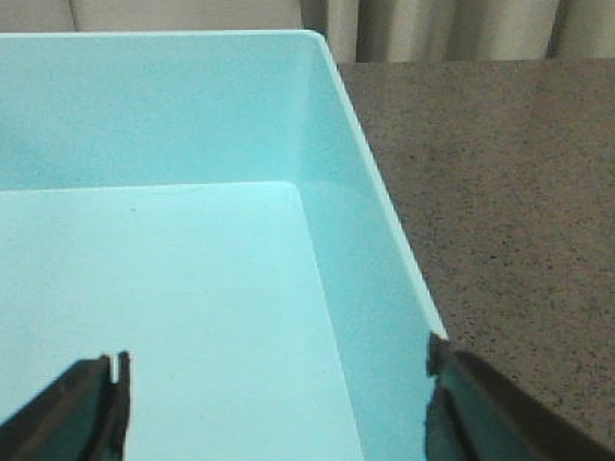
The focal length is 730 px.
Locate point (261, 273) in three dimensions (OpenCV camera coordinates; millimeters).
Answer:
(-26, 24, 403)

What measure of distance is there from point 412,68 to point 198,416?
1.336 feet

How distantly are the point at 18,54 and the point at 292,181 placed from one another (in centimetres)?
17.9

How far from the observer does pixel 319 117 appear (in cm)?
40.2

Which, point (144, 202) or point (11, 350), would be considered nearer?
point (11, 350)

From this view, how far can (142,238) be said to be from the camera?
421 mm

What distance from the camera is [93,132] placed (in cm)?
43.6

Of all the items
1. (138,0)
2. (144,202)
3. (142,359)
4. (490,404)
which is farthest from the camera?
(138,0)

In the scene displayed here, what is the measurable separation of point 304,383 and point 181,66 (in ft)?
0.644

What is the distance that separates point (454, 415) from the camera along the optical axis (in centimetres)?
10.8

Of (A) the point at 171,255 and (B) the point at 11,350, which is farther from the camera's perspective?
(A) the point at 171,255

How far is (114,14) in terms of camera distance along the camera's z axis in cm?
59.2

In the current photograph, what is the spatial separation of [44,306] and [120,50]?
148 millimetres

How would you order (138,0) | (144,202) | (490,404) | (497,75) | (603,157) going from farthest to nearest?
(497,75) > (138,0) > (603,157) > (144,202) > (490,404)

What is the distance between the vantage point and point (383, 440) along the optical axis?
0.285m

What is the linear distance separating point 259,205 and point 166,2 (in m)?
0.232

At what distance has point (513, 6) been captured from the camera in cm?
64.0

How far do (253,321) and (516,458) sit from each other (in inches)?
11.47

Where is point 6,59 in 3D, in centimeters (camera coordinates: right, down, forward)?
(-16.8, -9.6, 40.4)

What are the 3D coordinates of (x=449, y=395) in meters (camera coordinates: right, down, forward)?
(0.021, 0.024, 0.110)

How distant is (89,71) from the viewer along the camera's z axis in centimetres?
41.4

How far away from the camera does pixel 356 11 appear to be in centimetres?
62.9

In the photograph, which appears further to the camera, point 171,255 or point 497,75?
point 497,75
